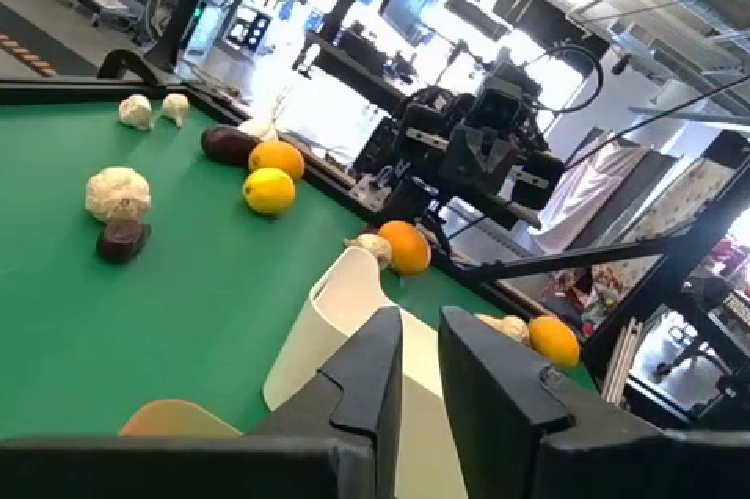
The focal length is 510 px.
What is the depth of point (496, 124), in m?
0.576
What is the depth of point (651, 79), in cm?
457.7
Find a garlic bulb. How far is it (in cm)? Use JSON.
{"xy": [118, 190], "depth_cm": 37.3}
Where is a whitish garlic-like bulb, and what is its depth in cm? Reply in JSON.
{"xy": [176, 102], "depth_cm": 63.3}
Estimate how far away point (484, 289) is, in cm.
76.0
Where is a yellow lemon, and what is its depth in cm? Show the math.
Position in the image: (267, 189)
Opposite edges: (243, 191), (294, 191)
Apparent size = 294 - 243 = 51 px
Real size ≈ 5.4 cm
Depth = focal length · real size / apparent size = 510 · 5.4 / 51 = 54.0 cm
